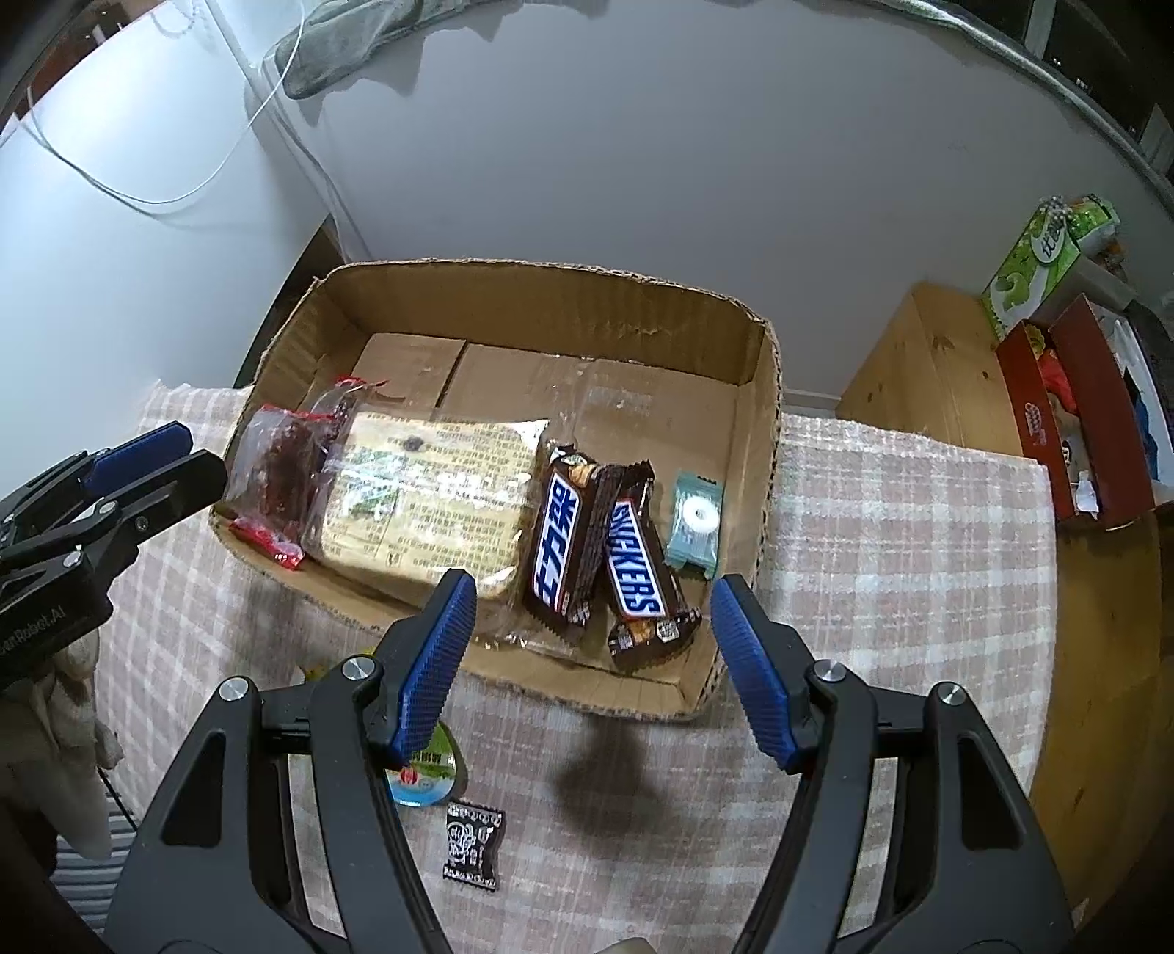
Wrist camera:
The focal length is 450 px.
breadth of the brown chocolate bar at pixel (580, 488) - 1.2 inches
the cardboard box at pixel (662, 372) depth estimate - 9.2 inches
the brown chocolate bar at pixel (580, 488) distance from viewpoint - 6.7 inches
